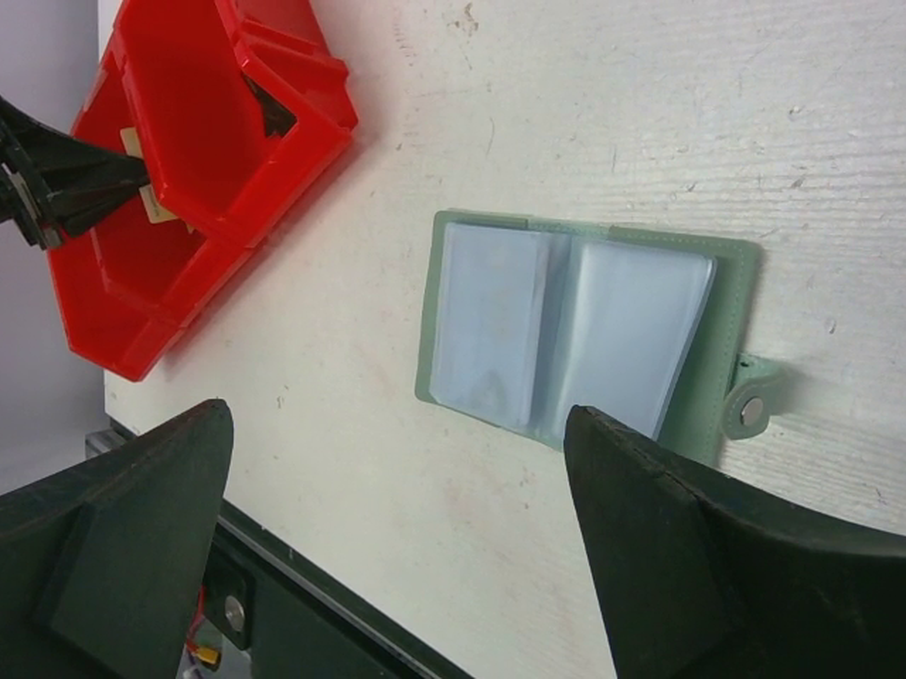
Q: Are my finger tips less than 20 centimeters off from the red three-compartment tray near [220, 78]?
A: No.
